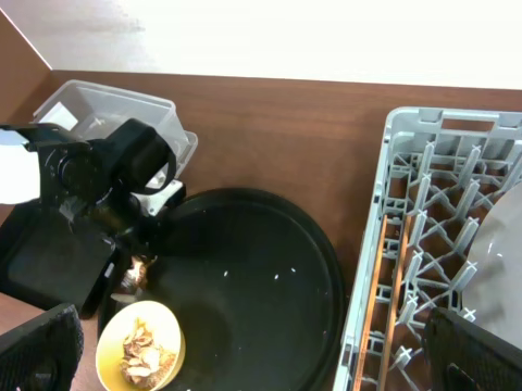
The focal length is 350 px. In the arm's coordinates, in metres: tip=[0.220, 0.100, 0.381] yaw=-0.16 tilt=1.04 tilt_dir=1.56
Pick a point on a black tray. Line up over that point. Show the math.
Black tray: at (246, 276)
Where the gripper would land: below the picture
Error right in the picture ~ -0.102 m
Error up in the picture ~ 0.170 m
Picture right, in the arm's axes = (cos(yaw), sin(yaw)) = (cos(-0.16), sin(-0.16)) = (0.987, -0.159)
Picture up, in the arm's axes = (-sin(yaw), cos(yaw)) = (0.159, 0.987)
Move = error right * picture right + error up * picture up = -0.102 * (0.987, -0.159) + 0.170 * (0.159, 0.987) = (-0.074, 0.184) m
Target = tip + move = (0.220, 0.100) + (-0.074, 0.184) = (0.146, 0.284) m
Distance to move = sqrt((-0.074)**2 + 0.184**2) = 0.198 m
Already lined up (within 0.02 m)? 0.198 >= 0.02, so no
